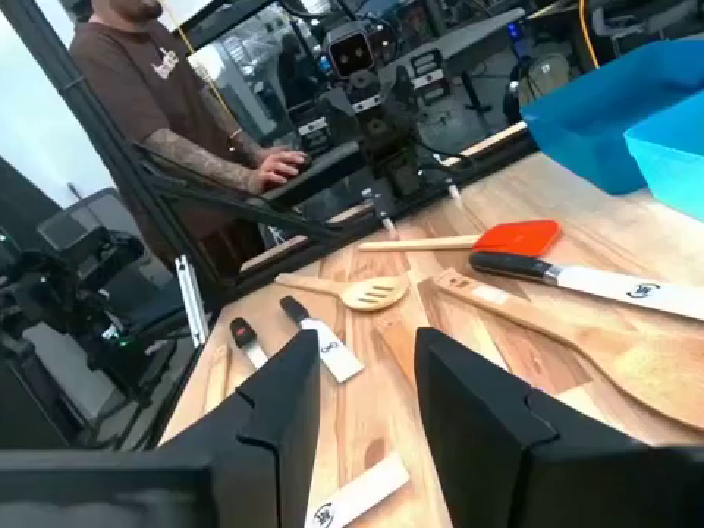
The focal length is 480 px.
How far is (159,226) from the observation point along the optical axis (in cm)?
72.3

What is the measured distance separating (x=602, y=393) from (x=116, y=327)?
2.645ft

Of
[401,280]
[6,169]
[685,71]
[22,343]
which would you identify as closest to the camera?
[401,280]

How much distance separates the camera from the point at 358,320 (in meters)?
0.519

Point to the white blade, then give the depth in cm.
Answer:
(650, 291), 35.1 cm

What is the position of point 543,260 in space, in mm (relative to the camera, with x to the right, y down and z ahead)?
(178, -3, 453)

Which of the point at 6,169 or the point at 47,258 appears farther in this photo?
the point at 6,169

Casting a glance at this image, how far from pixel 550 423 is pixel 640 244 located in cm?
40.4

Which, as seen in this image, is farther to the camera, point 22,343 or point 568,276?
point 22,343

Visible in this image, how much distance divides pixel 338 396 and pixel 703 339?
26.6 cm

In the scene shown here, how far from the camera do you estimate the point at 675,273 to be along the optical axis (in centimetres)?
35.6

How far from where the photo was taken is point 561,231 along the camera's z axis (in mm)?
477

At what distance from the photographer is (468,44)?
1.095 meters

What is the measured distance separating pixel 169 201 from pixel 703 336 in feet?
2.199

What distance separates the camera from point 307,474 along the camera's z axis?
0.083m

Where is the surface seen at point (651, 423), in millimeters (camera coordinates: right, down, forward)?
(163, 87, 264)

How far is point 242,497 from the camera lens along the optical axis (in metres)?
0.043

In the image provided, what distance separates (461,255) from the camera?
1.765 ft
